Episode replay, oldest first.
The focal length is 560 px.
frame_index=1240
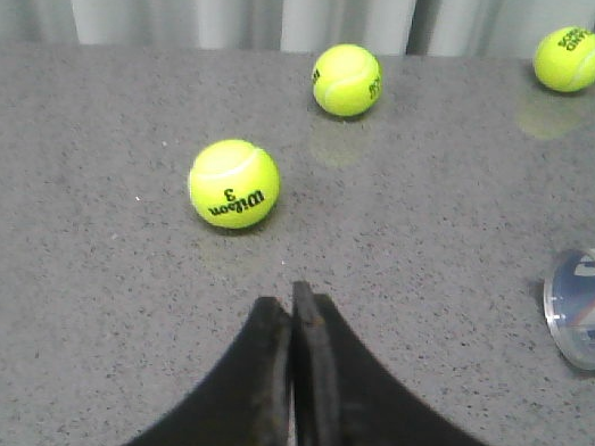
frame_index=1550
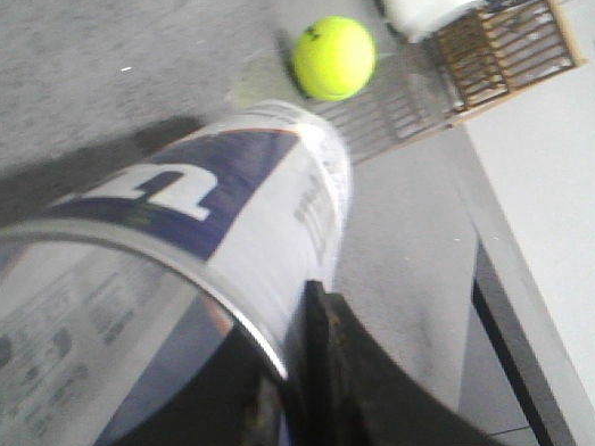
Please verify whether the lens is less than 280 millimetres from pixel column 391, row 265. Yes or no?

no

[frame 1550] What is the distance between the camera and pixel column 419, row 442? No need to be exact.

67 millimetres

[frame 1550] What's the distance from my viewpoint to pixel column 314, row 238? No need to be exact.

149 millimetres

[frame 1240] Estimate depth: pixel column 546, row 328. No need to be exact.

387 millimetres

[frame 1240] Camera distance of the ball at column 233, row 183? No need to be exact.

392 millimetres

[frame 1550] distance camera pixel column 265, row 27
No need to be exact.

414 millimetres

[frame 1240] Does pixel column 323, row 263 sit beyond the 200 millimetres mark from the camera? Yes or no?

yes

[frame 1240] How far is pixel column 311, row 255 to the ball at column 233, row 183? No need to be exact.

81 millimetres

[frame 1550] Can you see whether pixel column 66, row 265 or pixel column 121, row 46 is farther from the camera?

pixel column 121, row 46

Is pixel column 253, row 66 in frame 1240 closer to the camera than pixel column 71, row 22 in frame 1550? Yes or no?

no

